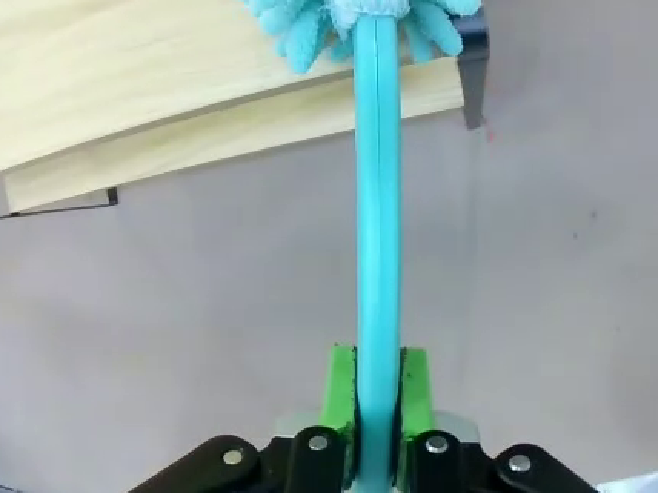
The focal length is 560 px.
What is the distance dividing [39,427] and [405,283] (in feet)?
1.826

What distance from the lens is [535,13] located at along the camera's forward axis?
0.459 meters

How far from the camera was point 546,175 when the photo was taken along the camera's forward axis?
0.481 metres

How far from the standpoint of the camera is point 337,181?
530 millimetres

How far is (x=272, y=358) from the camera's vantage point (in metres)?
0.577

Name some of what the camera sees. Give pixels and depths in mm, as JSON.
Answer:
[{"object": "top board", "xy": [53, 37], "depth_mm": 203}, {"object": "duster handle", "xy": [374, 189], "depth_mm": 125}]

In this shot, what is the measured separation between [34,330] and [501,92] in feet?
2.069

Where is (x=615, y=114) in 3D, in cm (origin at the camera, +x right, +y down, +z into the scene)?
(26.5, -12.0, 45.5)

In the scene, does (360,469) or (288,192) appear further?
(288,192)

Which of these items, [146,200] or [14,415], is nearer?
[146,200]

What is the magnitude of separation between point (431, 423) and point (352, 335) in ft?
1.429

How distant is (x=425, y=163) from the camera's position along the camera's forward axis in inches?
19.98

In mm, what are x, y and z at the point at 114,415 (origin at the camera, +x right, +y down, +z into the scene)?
(-271, 216, 645)

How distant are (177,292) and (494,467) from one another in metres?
0.530

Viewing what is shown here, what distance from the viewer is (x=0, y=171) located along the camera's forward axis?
0.218 m

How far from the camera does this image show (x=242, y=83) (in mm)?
185

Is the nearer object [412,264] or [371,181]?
[371,181]

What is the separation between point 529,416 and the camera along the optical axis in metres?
0.519
